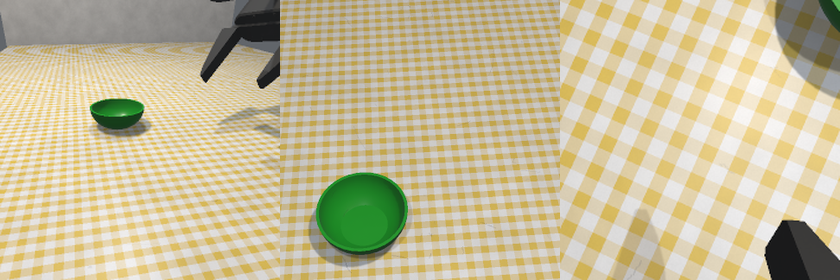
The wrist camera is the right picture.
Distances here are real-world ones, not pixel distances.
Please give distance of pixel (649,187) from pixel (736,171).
4.4 cm
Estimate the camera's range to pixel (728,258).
18.8 cm
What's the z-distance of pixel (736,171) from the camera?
19.7 cm
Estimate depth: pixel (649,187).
19.0 cm
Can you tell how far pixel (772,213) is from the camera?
19.5 cm
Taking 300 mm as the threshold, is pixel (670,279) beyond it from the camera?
no
